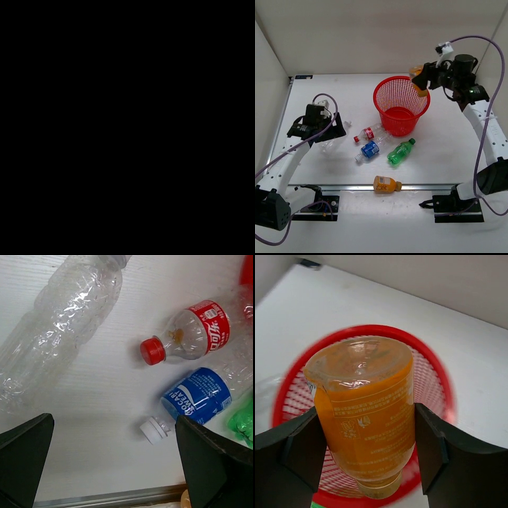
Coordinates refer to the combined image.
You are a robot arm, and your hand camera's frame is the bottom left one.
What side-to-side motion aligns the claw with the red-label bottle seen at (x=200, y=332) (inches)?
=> Right by 3.6 inches.
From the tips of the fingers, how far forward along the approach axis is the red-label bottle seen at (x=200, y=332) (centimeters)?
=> 12.4 centimeters.
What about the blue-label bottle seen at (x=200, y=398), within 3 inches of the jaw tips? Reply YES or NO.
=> NO.
